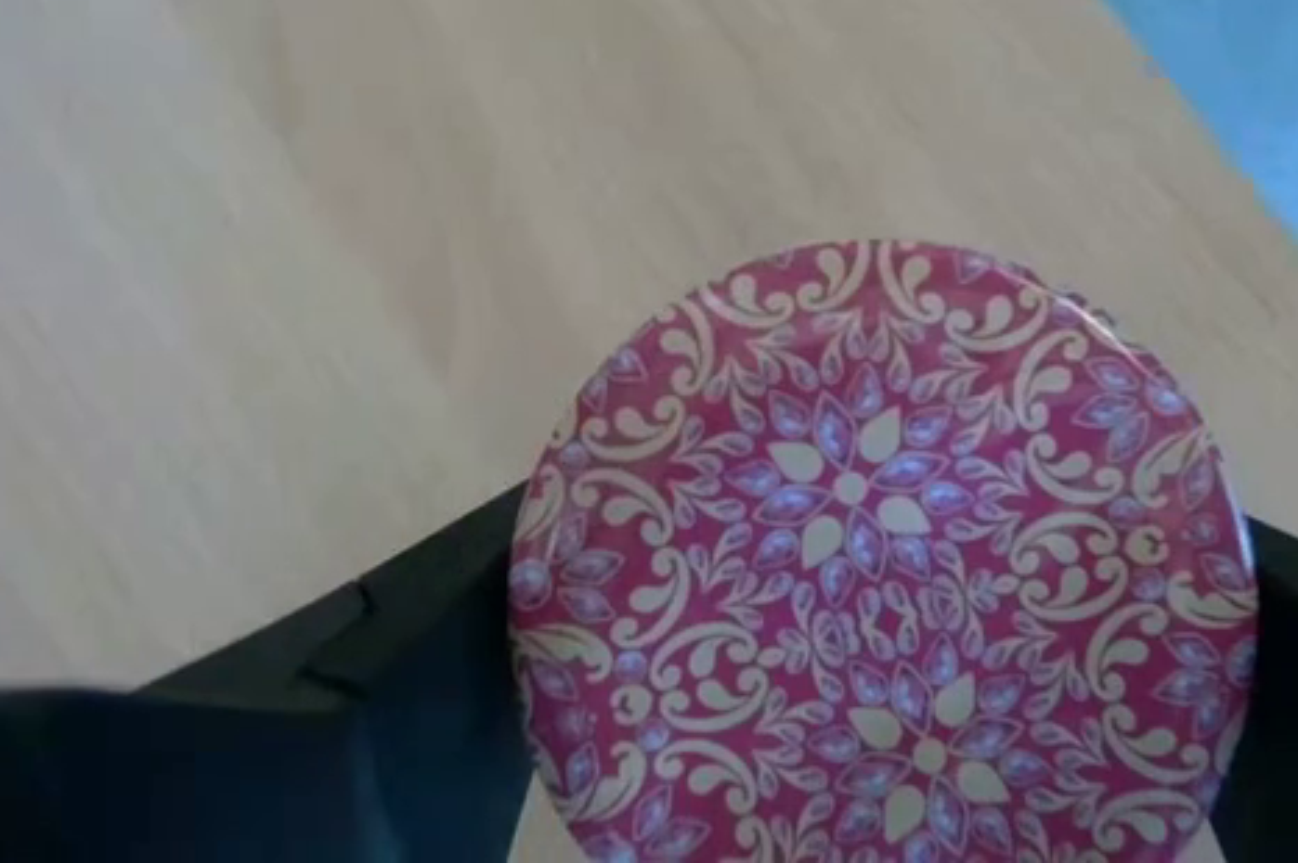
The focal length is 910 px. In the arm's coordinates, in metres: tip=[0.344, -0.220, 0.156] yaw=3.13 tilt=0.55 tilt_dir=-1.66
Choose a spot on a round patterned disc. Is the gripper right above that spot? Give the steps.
Round patterned disc: at (881, 594)
Going straight down, the gripper lands at: (858, 510)
Offset right in the picture ~ -0.003 m
Offset up in the picture ~ -0.007 m
Picture right, in the arm's axes = (cos(yaw), sin(yaw)) = (cos(3.13), sin(3.13)) = (-1.000, 0.012)
Picture up, in the arm's axes = (-sin(yaw), cos(yaw)) = (-0.012, -1.000)
Move = offset right * picture right + offset up * picture up = -0.003 * (-1.000, 0.012) + (-0.007) * (-0.012, -1.000) = (0.003, 0.007) m
Target = tip + move = (0.344, -0.220) + (0.003, 0.007) = (0.347, -0.213) m
Length of the move = sqrt(0.003**2 + 0.007**2) = 0.008 m
Lined up (within 0.02 m)? 0.008 < 0.02, so yes
